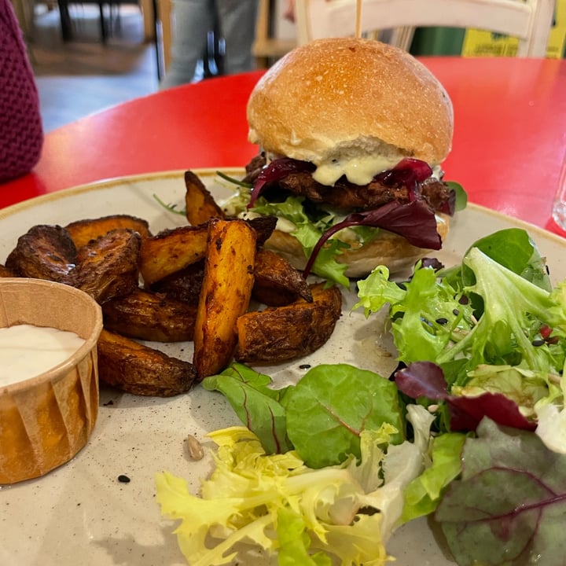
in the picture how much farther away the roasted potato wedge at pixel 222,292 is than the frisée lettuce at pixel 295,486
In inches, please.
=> Approx. 2.3 inches.
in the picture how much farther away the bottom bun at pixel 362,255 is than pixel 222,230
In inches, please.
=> Approx. 2.5 inches.
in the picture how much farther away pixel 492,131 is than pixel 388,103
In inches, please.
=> Approx. 7.5 inches.
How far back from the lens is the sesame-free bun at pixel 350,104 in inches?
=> Approx. 17.5 inches.
